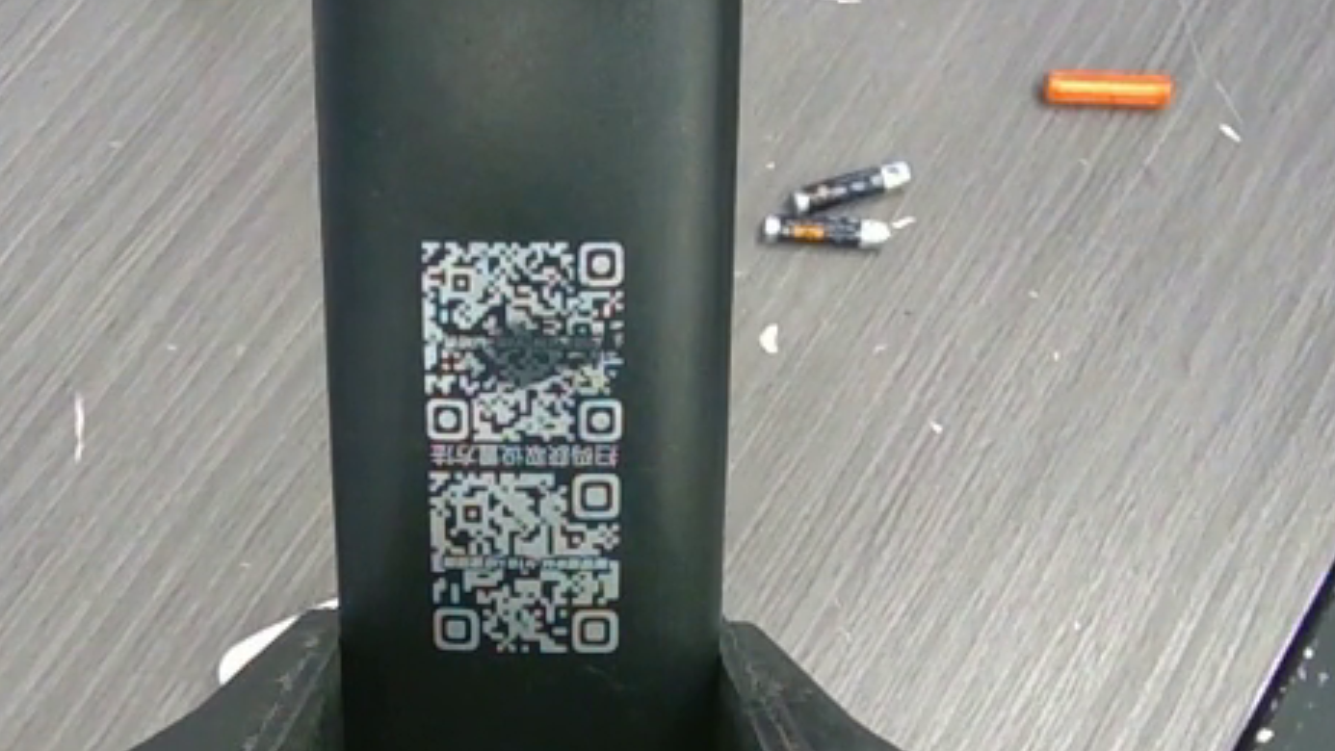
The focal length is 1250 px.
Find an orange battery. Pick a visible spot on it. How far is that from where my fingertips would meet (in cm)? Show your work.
Where the fingertips would meet: at (519, 643), depth ≈ 14.9 cm
Orange battery: at (1079, 88), depth ≈ 44.4 cm
Forward = object depth - fingertip depth = 44.4 - 14.9 = 29.5 cm
Right of the fingertips ≈ 19.4 cm
Down from the fingertips ≈ -16.2 cm
Distance = √(forward² + right² + down²) = √(29.5² + 19.4² + (-16.2)²) = 38.8 cm
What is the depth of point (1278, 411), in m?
0.413
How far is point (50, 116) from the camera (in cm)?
47.2
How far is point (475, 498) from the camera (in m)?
0.119
